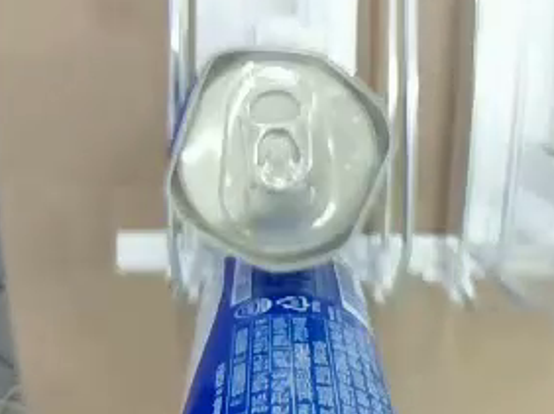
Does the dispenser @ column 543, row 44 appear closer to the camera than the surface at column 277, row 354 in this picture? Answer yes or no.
no

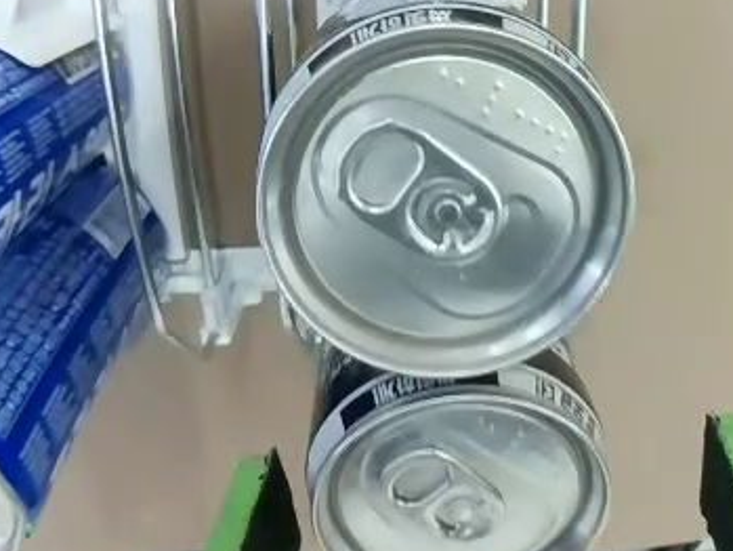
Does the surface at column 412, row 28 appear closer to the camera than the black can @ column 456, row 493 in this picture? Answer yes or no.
yes

